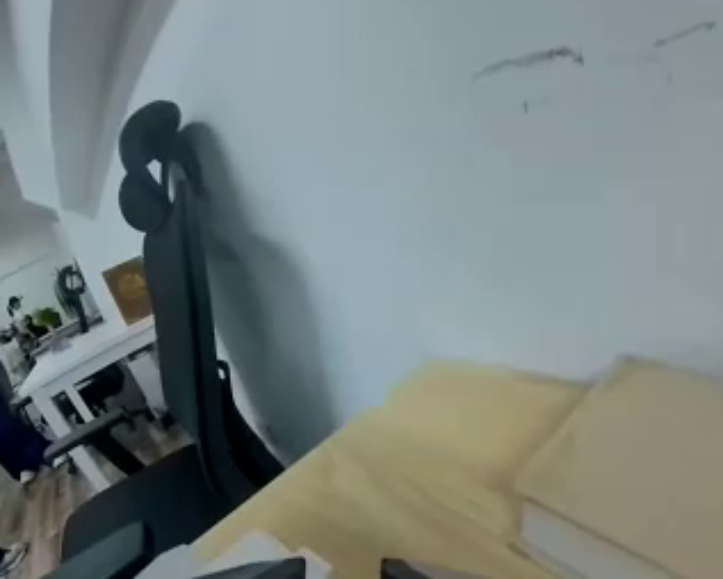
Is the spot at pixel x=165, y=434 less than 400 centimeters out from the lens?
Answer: Yes
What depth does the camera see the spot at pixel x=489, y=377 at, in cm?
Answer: Around 30.9 centimeters
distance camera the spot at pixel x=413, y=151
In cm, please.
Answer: Around 32.0 centimeters
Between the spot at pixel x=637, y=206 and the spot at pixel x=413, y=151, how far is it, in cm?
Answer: Around 18.6 centimeters
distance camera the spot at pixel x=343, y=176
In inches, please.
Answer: Around 15.4 inches
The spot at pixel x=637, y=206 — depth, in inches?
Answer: Around 8.1 inches
